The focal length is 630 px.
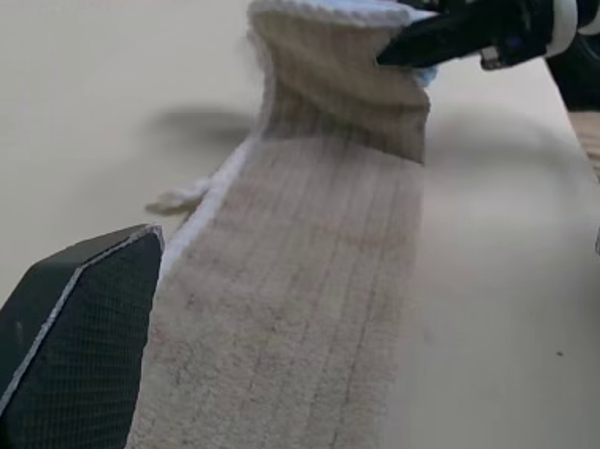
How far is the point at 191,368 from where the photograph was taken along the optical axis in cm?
23.4

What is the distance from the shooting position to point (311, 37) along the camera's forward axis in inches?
15.57

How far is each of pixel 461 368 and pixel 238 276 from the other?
0.104m

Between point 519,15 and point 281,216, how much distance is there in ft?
0.585

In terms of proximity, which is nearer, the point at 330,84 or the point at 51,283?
the point at 51,283

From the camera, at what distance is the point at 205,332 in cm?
25.1

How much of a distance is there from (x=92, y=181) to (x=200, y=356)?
0.471ft

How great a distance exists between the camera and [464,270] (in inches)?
12.51

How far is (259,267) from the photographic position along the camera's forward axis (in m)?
0.292

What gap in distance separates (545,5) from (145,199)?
0.247 metres

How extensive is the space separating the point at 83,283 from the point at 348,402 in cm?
17.4

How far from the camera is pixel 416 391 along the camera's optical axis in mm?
244

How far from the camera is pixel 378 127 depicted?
42.2 centimetres

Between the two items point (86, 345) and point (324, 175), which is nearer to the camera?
point (86, 345)

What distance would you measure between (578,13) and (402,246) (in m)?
0.183

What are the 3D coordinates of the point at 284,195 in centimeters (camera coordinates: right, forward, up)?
(-0.8, 35.0, 1.6)

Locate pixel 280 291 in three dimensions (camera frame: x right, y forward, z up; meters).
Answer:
(-0.009, 0.279, -0.029)

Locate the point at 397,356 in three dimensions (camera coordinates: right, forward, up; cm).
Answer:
(4.0, 25.9, -5.4)

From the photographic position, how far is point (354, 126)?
42.6cm

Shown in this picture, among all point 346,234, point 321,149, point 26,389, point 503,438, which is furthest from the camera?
point 321,149

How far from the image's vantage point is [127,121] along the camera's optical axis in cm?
40.6

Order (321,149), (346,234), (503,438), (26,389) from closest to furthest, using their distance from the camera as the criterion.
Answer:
(26,389) < (503,438) < (346,234) < (321,149)

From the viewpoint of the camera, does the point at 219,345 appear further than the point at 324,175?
No
